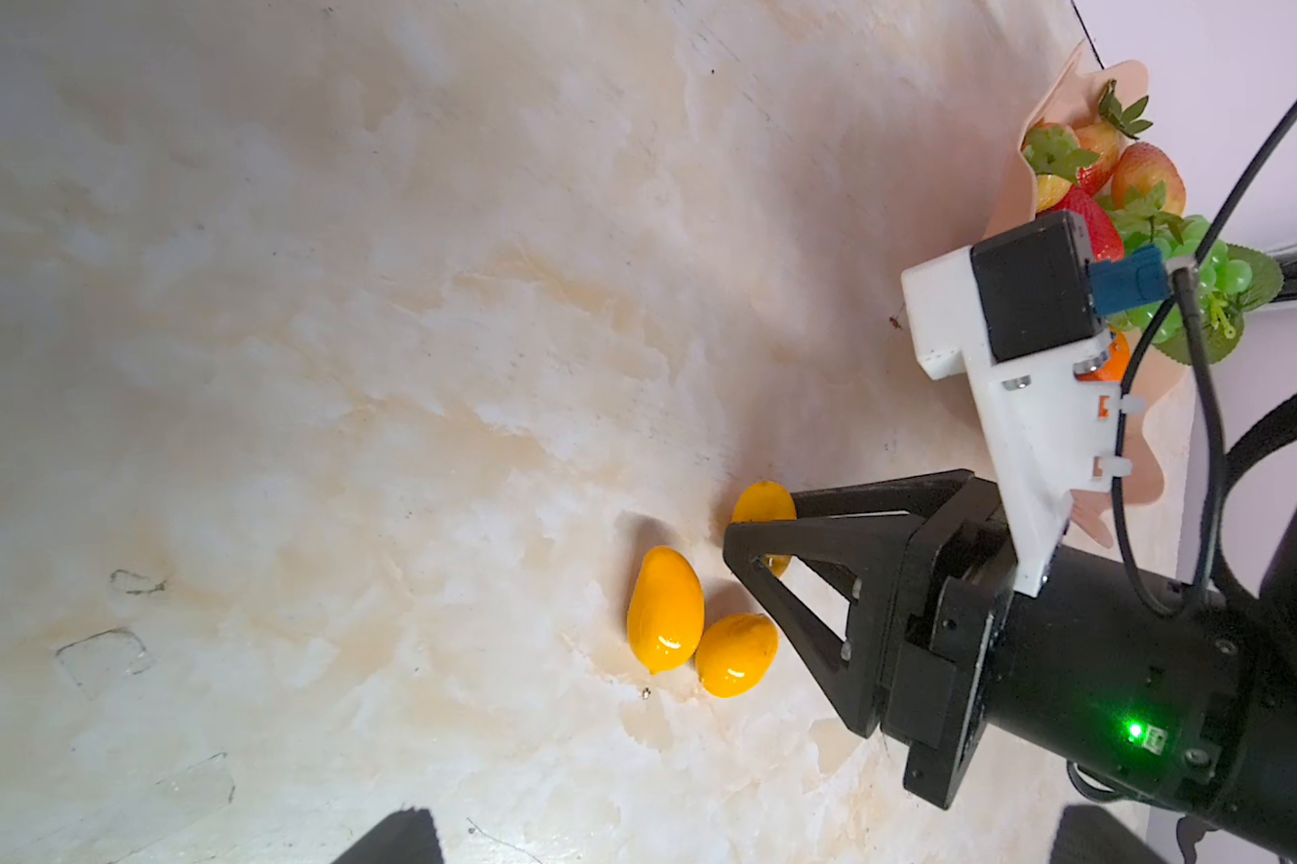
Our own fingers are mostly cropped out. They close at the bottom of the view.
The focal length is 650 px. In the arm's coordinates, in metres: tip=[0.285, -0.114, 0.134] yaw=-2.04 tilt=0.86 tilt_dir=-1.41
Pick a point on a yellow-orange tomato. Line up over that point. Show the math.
Yellow-orange tomato: at (668, 596)
Going straight down, the gripper lands at: (440, 674)
Error right in the image ≈ 0.066 m
Error up in the image ≈ 0.016 m
Image right, in the arm's axes = (cos(yaw), sin(yaw)) = (cos(-2.04), sin(-2.04)) = (-0.452, -0.892)
Image up, in the arm's axes = (-sin(yaw), cos(yaw)) = (0.892, -0.452)
Move = error right × image right + error up × image up = 0.066 × (-0.452, -0.892) + 0.016 × (0.892, -0.452) = (-0.016, -0.066) m
New position = tip + move = (0.285, -0.114) + (-0.016, -0.066) = (0.269, -0.180) m
Length of the move = √((-0.016)² + (-0.066)²) = 0.068 m
Lined up before the move (within 0.02 m)? 0.068 ≥ 0.02, so no
